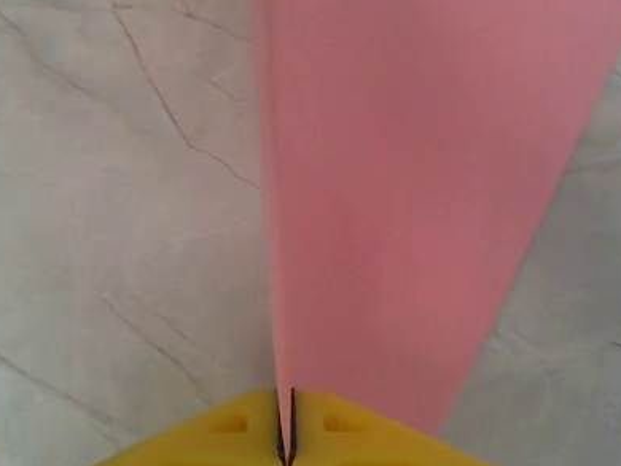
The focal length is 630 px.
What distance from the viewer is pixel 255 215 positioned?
11.5cm

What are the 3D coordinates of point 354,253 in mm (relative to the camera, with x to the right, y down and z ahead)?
(8, 4, 116)

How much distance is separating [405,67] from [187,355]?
0.068 meters

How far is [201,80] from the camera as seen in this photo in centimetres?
11.5

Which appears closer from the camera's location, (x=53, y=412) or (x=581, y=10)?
(x=53, y=412)

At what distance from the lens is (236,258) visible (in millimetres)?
114

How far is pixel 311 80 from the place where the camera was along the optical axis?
4.64 inches

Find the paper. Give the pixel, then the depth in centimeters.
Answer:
(443,78), 12.1 centimeters

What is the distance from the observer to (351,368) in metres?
0.114

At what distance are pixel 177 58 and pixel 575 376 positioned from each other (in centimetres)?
9.6

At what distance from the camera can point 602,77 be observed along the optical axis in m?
0.127

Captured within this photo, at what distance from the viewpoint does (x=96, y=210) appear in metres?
0.111

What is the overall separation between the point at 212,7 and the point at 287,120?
0.087 feet

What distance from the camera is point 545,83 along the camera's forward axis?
125 mm

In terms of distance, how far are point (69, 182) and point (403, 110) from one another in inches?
2.50

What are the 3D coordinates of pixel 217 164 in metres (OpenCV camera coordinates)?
(-0.017, -0.013, 0.114)
